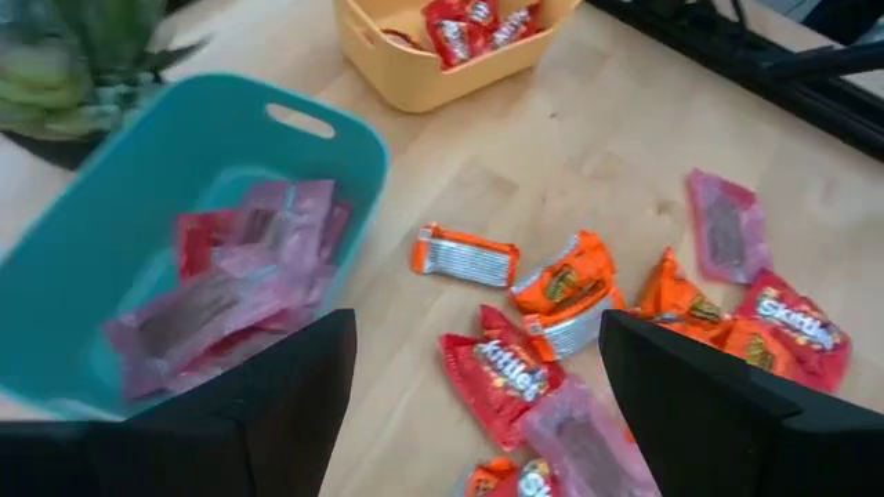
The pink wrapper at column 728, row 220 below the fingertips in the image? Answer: No.
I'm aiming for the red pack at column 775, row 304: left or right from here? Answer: Right.
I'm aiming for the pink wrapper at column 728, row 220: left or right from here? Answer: Right.
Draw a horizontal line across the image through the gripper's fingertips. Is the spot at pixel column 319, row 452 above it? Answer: No.
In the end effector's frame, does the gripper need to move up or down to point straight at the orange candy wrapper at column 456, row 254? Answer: Down.
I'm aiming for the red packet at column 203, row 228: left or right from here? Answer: Left.
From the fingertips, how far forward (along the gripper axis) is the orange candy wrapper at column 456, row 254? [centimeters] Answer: Around 20.6 cm.
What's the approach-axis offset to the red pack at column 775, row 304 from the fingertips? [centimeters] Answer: Around 22.0 cm.
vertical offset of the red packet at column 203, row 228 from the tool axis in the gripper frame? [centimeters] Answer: Down 3.2 cm.
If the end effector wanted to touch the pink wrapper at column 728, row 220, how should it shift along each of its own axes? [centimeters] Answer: Right 24.0 cm / down 5.2 cm / forward 28.5 cm.
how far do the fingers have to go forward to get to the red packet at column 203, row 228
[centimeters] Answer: Around 19.2 cm.
